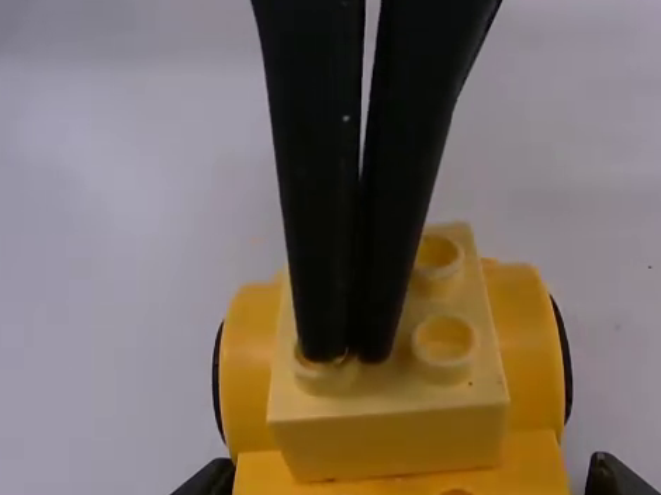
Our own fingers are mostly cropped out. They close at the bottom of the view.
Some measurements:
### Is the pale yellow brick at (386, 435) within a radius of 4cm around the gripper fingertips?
yes

